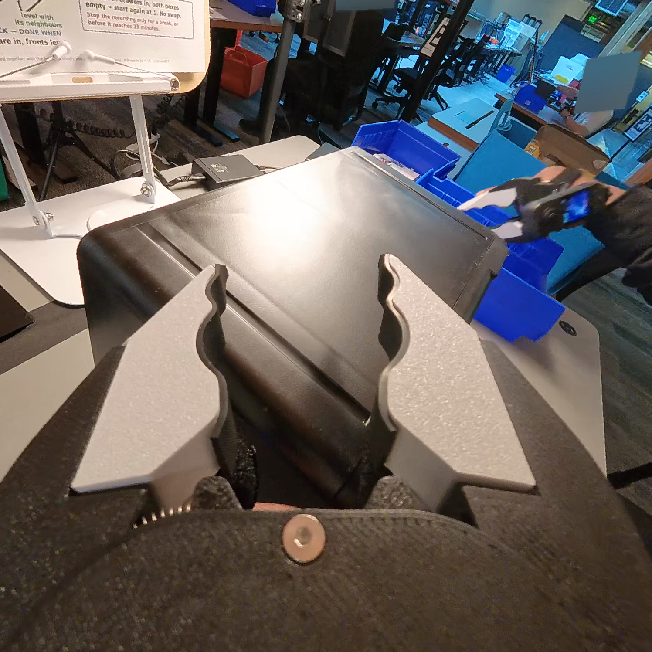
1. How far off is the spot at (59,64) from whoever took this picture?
28.7 centimeters
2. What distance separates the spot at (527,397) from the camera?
8.1 centimeters
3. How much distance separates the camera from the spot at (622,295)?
323.4 centimeters
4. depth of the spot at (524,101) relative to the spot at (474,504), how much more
345.7 centimeters
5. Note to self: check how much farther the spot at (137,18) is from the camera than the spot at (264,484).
17.0 centimeters
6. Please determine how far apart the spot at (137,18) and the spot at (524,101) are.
434.3 centimeters
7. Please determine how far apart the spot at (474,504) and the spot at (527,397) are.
3.0 centimeters
